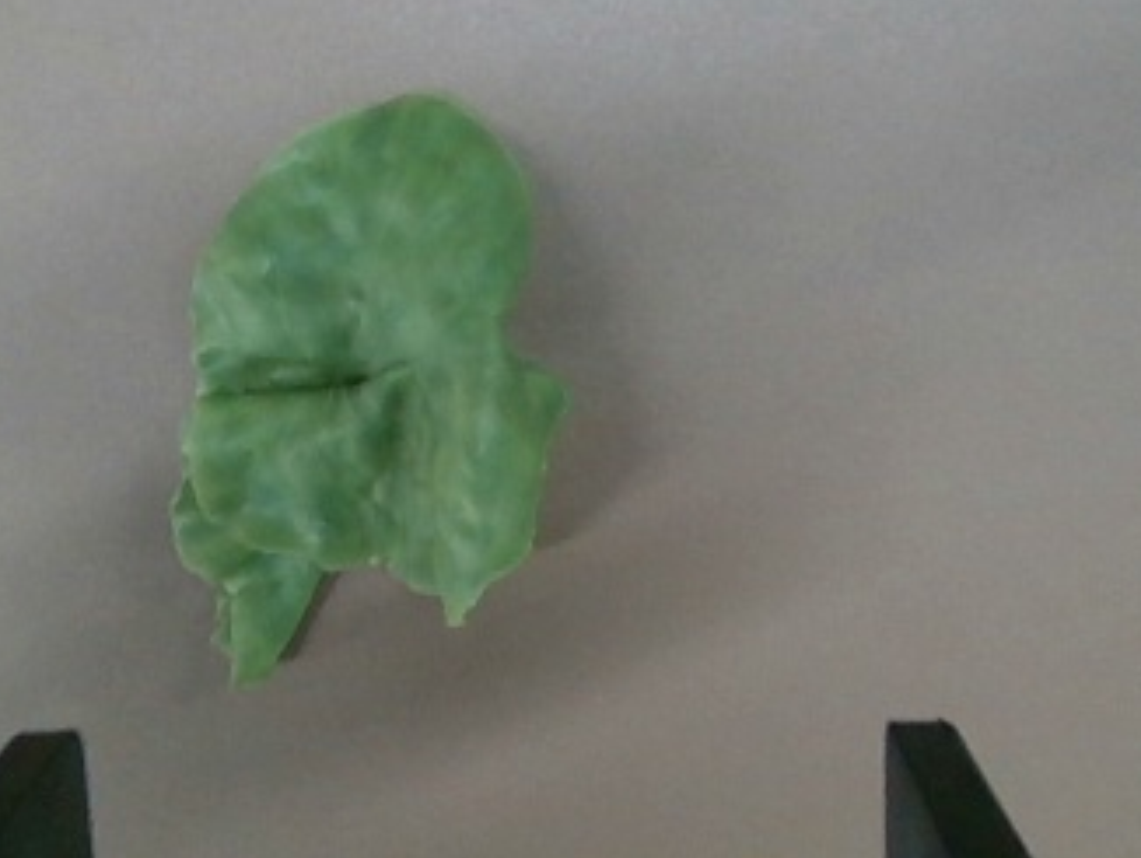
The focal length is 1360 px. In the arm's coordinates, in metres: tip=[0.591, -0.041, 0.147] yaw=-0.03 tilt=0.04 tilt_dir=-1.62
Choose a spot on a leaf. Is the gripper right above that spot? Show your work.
Leaf: pixel (369, 429)
Where the gripper would land: (528, 420)
Gap right in the image ≈ -0.036 m
Gap up in the image ≈ -0.002 m
Image right, in the arm's axes = (cos(yaw), sin(yaw)) = (cos(-0.03), sin(-0.03)) = (1.000, -0.030)
Image up, in the arm's axes = (-sin(yaw), cos(yaw)) = (0.030, 1.000)
Move = gap right · image right + gap up · image up = -0.036 · (1.000, -0.030) + (-0.002) · (0.030, 1.000) = (-0.036, -0.001) m
Target = tip + move = (0.591, -0.041) + (-0.036, -0.001) = (0.555, -0.042) m
Distance to move = √((-0.036)² + (-0.001)²) = 0.036 m
Lined up (within 0.02 m)? 0.036 ≥ 0.02, so no
